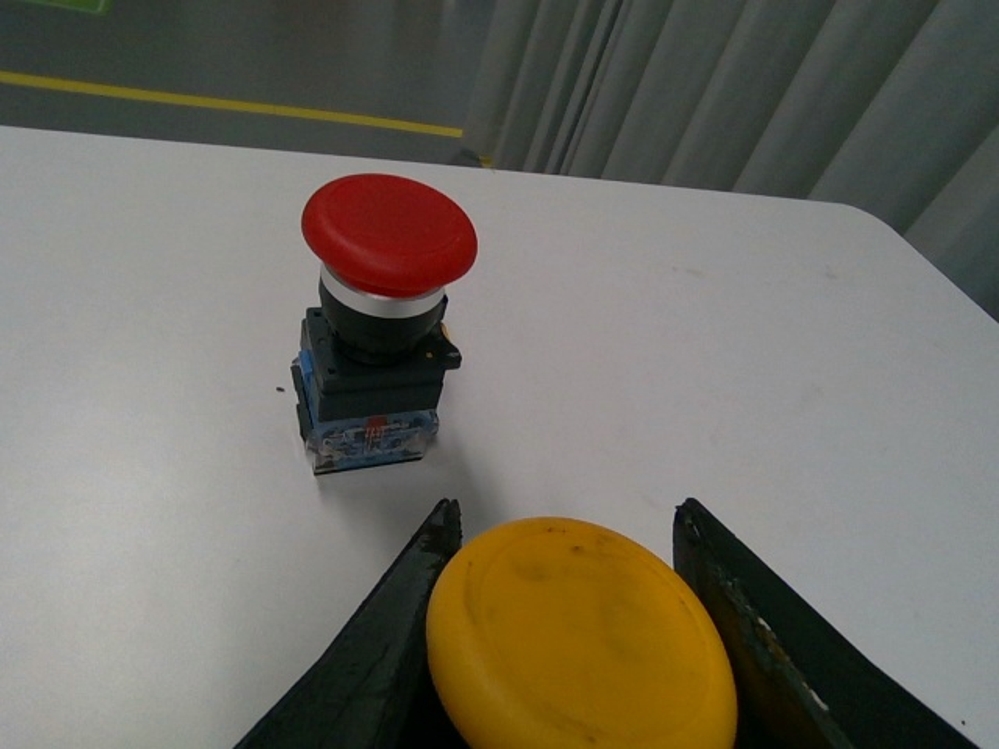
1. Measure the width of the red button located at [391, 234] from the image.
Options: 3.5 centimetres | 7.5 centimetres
3.5 centimetres
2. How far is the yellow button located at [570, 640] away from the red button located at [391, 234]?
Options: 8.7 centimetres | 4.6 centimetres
8.7 centimetres
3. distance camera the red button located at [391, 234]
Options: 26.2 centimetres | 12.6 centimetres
12.6 centimetres
